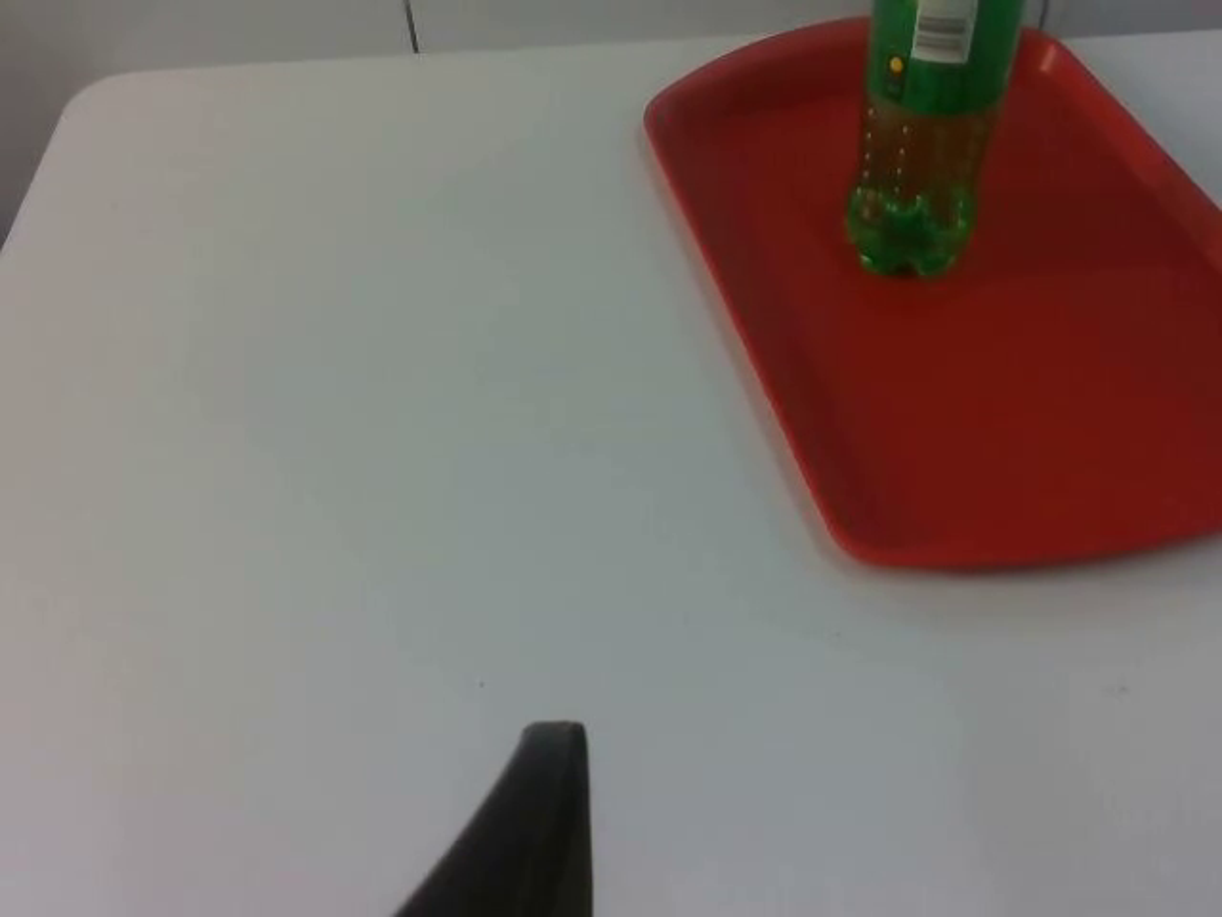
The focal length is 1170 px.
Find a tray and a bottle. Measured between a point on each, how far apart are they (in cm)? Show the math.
Tray: pixel (1068, 440), depth ~ 51.4 cm
Bottle: pixel (919, 142), depth ~ 52.8 cm
Gap across the image ~ 14.7 cm
Depth gap = 52.8 - 51.4 = 1.4 cm
Straight-line distance = sqrt(gap across the image**2 + depth gap**2) = sqrt(14.7**2 + 1.4**2) = 14.8 cm
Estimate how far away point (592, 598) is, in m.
0.469
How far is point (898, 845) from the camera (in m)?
0.400
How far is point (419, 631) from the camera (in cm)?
46.2
